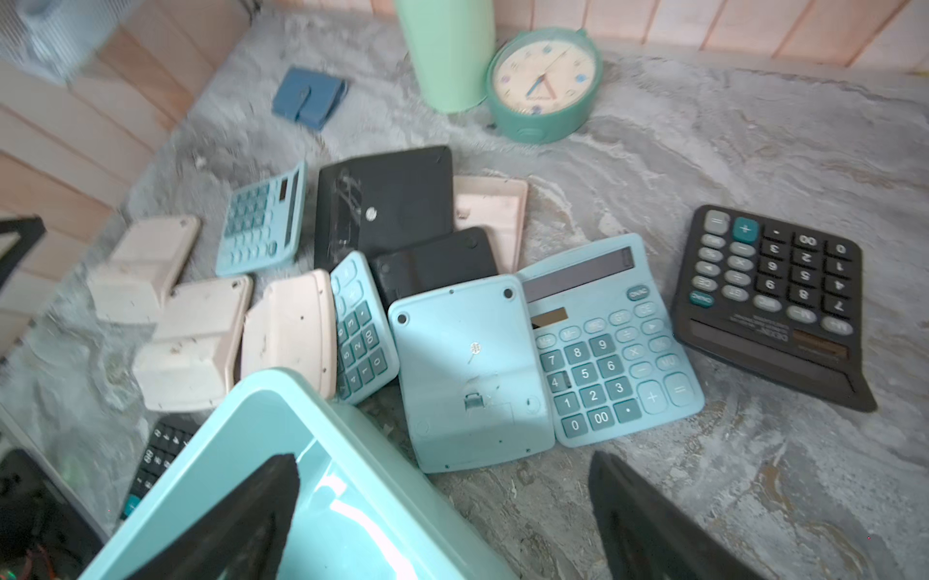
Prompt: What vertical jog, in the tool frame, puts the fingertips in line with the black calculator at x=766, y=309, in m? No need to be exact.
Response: Move 0.04 m down.

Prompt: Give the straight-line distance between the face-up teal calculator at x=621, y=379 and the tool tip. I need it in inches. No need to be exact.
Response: approx 9 in

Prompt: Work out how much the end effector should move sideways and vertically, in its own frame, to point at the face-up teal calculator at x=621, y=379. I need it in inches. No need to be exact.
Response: Move 6 in right and 4 in down.

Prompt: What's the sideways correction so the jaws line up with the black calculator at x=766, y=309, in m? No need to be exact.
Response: From here, 0.25 m right.

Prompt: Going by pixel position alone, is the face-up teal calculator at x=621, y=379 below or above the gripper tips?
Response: The face-up teal calculator at x=621, y=379 appears above the gripper tips in the photo.

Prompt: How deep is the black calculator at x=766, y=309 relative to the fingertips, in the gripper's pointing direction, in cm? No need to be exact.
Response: About 16 cm, forward only.

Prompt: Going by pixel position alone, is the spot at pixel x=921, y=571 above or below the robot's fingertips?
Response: The spot at pixel x=921, y=571 appears below the robot's fingertips in the 2D image.

